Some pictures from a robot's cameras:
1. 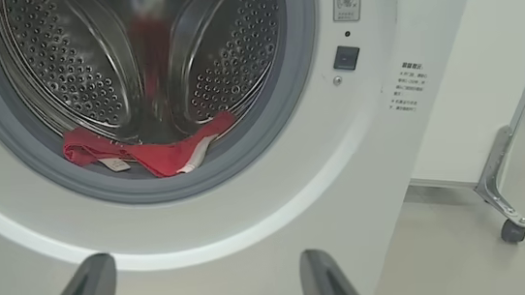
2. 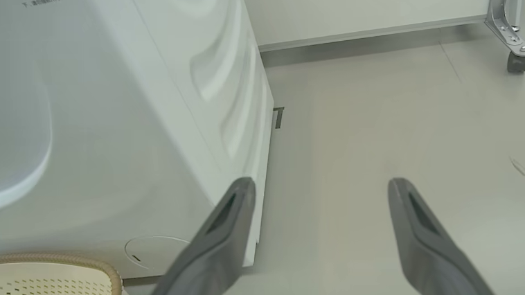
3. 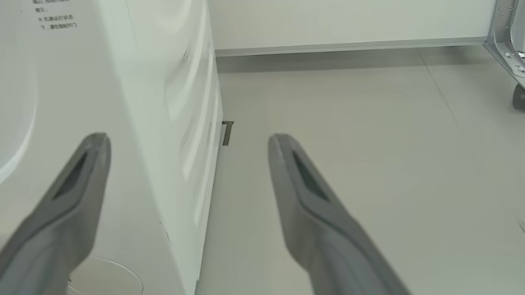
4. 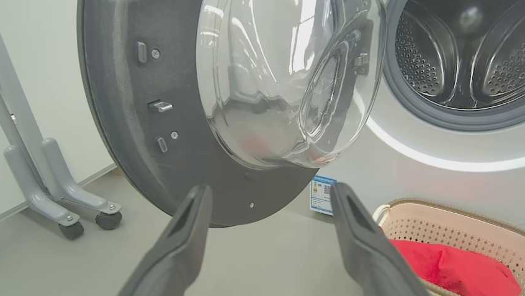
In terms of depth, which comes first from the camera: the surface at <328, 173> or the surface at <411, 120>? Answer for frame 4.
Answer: the surface at <411, 120>
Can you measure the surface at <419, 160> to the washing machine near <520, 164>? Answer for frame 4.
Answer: 156 mm
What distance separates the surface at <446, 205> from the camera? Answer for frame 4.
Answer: 566 mm
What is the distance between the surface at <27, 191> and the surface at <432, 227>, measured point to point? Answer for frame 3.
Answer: 549 mm
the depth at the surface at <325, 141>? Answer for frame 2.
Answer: 703 mm
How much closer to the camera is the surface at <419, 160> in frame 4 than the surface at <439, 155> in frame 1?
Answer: 649 mm
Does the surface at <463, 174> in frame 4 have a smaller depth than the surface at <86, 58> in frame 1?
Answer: no
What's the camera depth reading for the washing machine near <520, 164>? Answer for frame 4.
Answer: 488 mm
